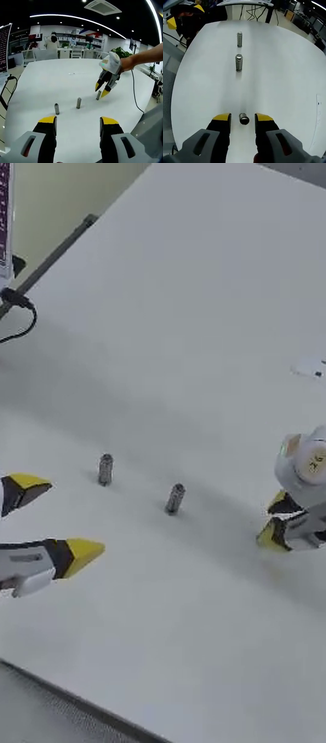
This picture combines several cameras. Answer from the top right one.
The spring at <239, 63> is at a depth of 16 cm.
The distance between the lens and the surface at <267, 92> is 18 cm.
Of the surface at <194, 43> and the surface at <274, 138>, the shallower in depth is the surface at <274, 138>.
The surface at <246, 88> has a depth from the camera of 18 cm.
